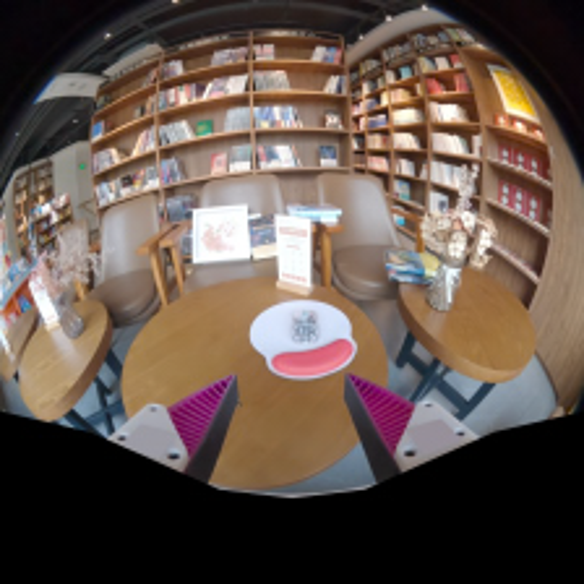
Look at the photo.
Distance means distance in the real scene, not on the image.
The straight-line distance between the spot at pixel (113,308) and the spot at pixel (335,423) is 97.9 centimeters.
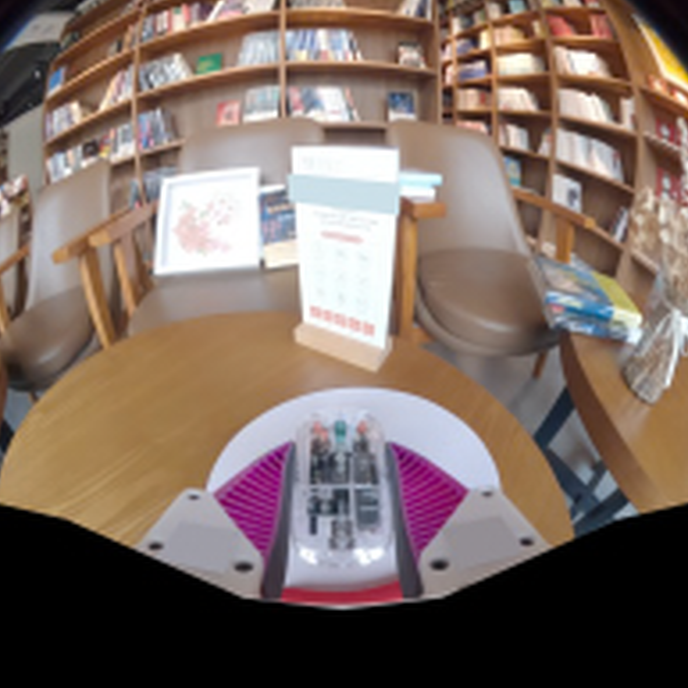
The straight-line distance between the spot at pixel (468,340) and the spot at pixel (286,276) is 44.4 centimeters.
